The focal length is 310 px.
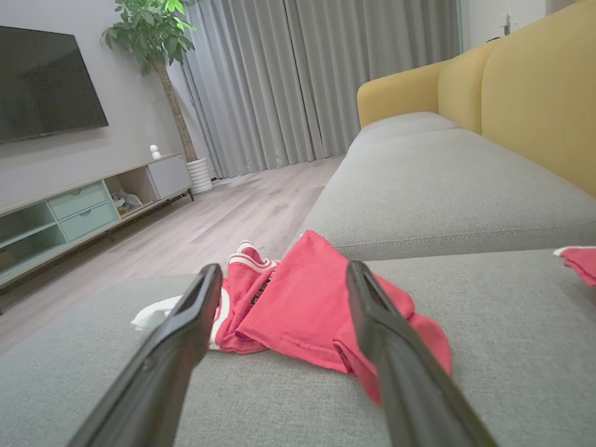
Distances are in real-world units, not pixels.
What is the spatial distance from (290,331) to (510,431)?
16.5 cm

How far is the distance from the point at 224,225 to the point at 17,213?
132.5 cm

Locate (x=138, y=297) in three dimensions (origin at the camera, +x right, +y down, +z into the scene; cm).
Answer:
(-25.5, 11.8, 46.7)

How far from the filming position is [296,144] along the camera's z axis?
3.709 m

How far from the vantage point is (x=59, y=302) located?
1.457 meters

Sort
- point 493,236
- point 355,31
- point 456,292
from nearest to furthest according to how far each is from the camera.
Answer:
1. point 456,292
2. point 493,236
3. point 355,31

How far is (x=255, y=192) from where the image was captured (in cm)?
278.7

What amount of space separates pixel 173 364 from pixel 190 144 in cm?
355.3

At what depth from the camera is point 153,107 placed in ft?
10.422

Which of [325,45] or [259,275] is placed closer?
[259,275]

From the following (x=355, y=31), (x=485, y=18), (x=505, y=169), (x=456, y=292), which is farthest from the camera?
(x=355, y=31)

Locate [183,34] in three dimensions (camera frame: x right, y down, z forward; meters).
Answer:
(-1.111, -1.830, 3.029)

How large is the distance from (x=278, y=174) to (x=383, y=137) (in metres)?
1.871

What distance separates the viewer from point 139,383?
61 millimetres

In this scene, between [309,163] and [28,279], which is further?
[309,163]

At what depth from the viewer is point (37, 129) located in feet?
6.550

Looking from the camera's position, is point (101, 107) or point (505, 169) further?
point (101, 107)

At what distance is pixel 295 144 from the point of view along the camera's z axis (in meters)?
3.713

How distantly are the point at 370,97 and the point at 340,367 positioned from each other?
8.841 ft

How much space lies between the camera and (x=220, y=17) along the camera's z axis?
3418 mm

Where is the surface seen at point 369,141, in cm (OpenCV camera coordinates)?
(34.9, -40.3, 157.5)

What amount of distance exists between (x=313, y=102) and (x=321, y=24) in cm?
72.1

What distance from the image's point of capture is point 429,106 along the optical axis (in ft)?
8.060
